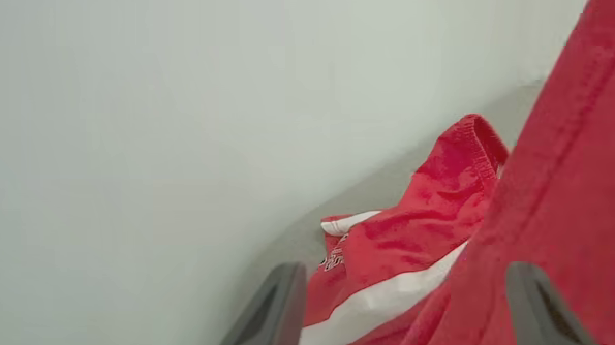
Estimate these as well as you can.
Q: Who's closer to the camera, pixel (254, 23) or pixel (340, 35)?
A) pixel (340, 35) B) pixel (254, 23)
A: B) pixel (254, 23)
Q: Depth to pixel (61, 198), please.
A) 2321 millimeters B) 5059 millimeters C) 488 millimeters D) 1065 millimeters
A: C) 488 millimeters
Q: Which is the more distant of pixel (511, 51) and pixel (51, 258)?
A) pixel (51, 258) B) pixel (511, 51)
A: B) pixel (511, 51)
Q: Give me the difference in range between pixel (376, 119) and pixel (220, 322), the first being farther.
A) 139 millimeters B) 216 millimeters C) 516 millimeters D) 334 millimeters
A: A) 139 millimeters
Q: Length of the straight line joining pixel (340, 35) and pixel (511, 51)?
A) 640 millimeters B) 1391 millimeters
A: A) 640 millimeters
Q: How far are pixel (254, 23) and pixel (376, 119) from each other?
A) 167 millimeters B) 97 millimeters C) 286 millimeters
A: C) 286 millimeters
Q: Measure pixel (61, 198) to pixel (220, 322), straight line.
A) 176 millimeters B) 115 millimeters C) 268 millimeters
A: C) 268 millimeters
